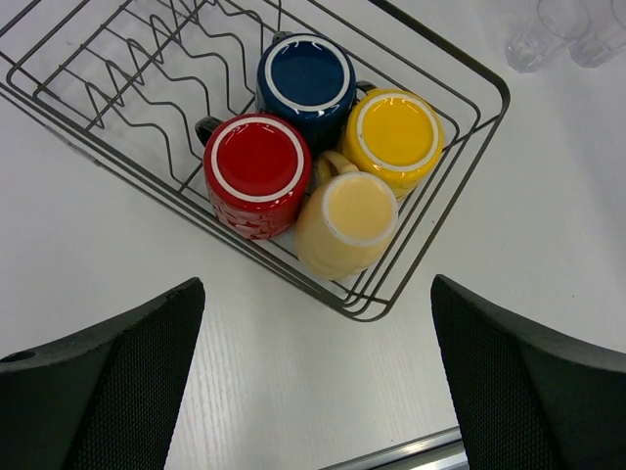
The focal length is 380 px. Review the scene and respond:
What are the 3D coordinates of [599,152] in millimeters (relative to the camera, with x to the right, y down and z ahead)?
(344, -104, 465)

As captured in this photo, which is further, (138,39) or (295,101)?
(138,39)

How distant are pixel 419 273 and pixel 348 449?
0.18 m

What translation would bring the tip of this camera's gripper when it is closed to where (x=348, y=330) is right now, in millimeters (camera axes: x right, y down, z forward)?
(31, 75, 232)

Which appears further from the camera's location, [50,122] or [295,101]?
[50,122]

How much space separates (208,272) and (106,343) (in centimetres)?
29.5

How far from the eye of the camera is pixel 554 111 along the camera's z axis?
0.47m

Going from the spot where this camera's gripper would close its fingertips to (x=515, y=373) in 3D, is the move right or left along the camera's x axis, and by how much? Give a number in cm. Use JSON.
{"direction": "right", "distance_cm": 4.5}

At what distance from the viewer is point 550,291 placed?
418 mm

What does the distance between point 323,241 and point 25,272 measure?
0.939 feet

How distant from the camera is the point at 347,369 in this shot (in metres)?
0.37

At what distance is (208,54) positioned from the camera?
1.235ft

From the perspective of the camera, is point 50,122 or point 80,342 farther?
point 50,122

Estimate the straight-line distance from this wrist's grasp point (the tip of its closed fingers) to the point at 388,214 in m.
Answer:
0.14

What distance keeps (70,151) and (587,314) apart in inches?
22.55

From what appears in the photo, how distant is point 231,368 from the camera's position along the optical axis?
36.0 centimetres

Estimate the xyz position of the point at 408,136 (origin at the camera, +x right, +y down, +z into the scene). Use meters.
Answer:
(0.074, -0.082, 0.315)

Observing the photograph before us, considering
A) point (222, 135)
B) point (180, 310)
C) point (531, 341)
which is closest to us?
point (531, 341)

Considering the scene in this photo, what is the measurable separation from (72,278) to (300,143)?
251 mm

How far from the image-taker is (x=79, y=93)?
0.38 m

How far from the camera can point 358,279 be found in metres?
0.39

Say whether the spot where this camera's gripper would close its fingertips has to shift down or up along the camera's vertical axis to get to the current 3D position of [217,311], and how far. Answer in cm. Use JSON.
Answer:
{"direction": "down", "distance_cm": 5.4}

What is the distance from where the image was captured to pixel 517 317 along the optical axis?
0.10 m

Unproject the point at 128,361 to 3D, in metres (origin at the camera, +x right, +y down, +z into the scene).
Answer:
(-0.046, 0.030, 0.091)

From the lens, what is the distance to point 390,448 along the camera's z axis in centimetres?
36.4

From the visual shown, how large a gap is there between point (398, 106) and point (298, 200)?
0.12 meters

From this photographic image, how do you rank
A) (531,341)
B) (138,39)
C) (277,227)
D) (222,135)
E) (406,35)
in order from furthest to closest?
(406,35) > (138,39) > (277,227) > (222,135) > (531,341)
